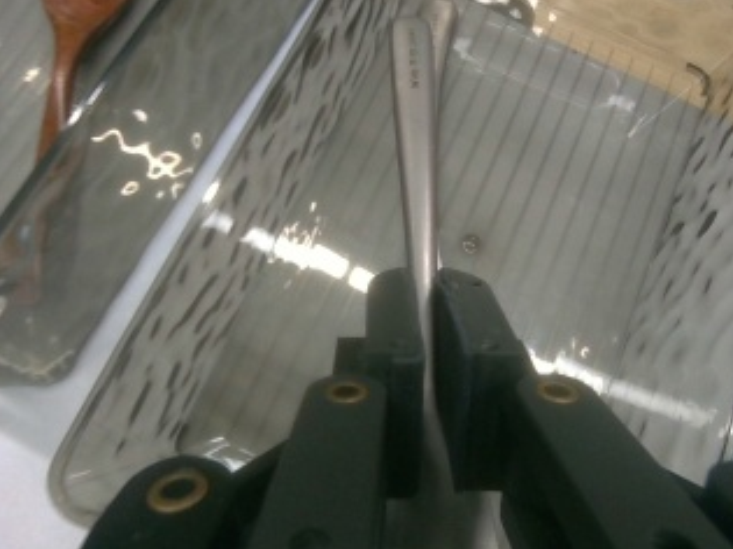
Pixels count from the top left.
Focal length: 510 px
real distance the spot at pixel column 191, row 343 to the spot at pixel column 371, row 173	4 in
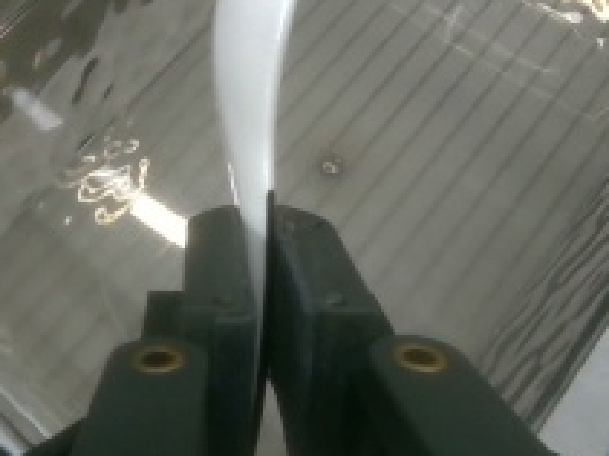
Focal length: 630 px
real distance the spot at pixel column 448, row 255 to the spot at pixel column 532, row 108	3 in
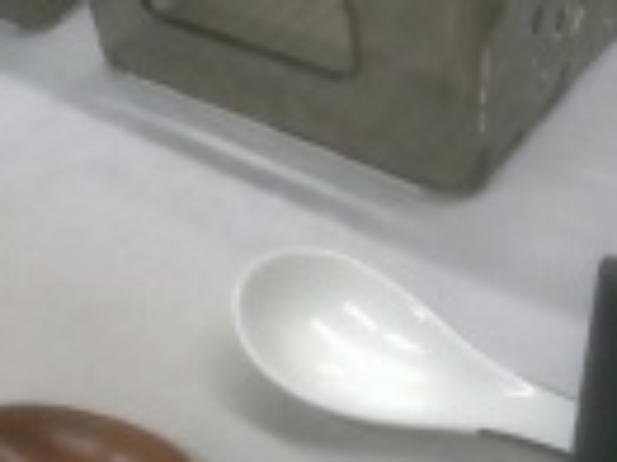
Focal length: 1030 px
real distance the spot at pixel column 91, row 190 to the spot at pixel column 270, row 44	3 in
